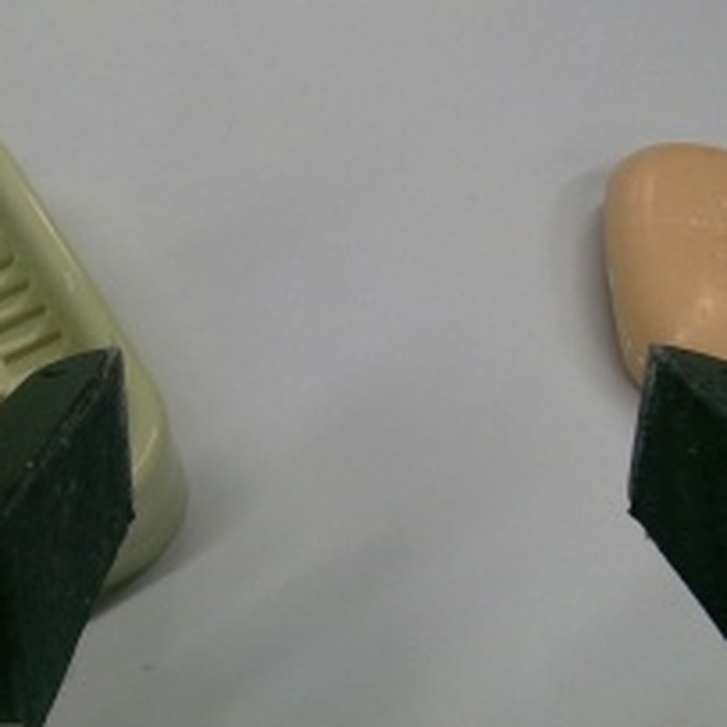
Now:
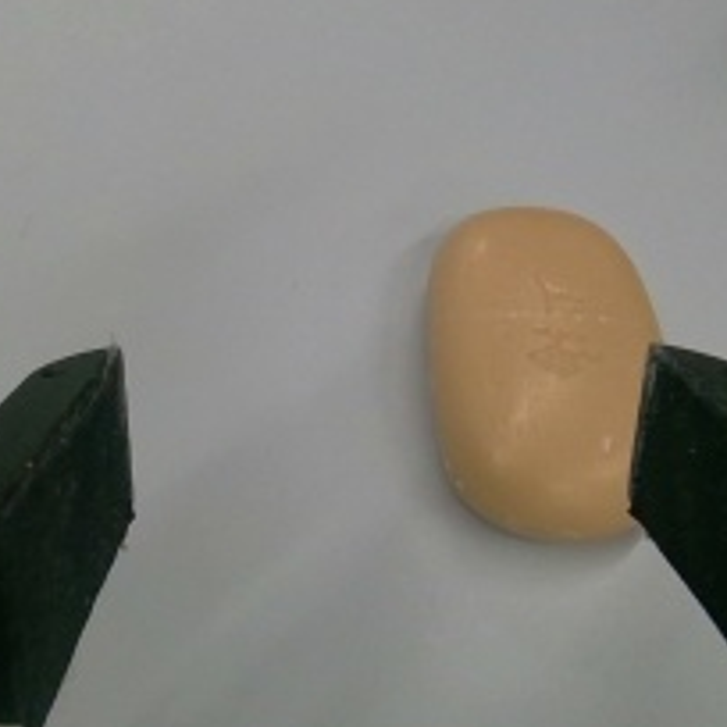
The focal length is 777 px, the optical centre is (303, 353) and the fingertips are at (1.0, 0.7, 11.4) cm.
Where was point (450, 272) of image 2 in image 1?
[629, 189]
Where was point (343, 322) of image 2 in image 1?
[521, 230]
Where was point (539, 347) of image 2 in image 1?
[720, 249]
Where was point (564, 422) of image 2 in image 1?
out of view
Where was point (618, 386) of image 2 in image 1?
out of view
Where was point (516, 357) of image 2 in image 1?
[699, 255]
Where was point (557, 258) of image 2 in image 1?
out of view
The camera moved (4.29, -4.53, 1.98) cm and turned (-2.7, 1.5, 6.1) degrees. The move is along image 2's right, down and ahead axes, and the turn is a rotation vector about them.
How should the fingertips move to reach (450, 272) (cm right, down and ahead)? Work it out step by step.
Match in image 1: (629, 189)
Lens distortion: small
Corrected for the turn = (629, 189) rotated by (2.7, -1.5, -6.1) degrees = (588, 119)
Disparity in y = 119 − 272 = -153 px
Pixels from centre = 119 − 353 = -234 px
Depth = (focal length × move down − pixels from centre × move ahead) ÷ disparity = (777 × (-4.53) − (-234) × 1.98) ÷ (-153) = (-3519.81 − (-463.32)) ÷ (-153) = -3056.49 ÷ (-153) = 20.0 cm
Right of the camera = (x − centre x) × depth ÷ focal length = (450 − 303) × 20.0 ÷ 777 = 3.8 cm
Down from the camera = (y − centre y) × depth ÷ focal length = (272 − 353) × 20.0 ÷ 777 = -2.1 cm
From the fingertips = (right, down, depth) − fingertips = (3.8, -2.1, 20.0) − (1.0, 0.7, 11.4) = (2.8, -2.8, 8.6) cm
Between the fingers? no
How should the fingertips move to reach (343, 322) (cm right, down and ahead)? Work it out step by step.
Match in image 1: (521, 230)
Lens distortion: small
Corrected for the turn = (521, 230) rotated by (2.7, -1.5, -6.1) degrees = (485, 172)
Disparity in y = 172 − 322 = -150 px
Pixels from centre = 172 − 353 = -181 px
Depth = (focal length × move down − pixels from centre × move ahead) ÷ disparity = (777 × (-4.53) − (-181) × 1.98) ÷ (-150) = (-3519.81 − (-358.38)) ÷ (-150) = -3161.43 ÷ (-150) = 21.1 cm
Right of the camera = (x − centre x) × depth ÷ focal length = (343 − 303) × 21.1 ÷ 777 = 1.1 cm
Down from the camera = (y − centre y) × depth ÷ focal length = (322 − 353) × 21.1 ÷ 777 = -0.8 cm
From the fingertips = (right, down, depth) − fingertips = (1.1, -0.8, 21.1) − (1.0, 0.7, 11.4) = (0.1, -1.5, 9.7) cm
Between the fingers? no
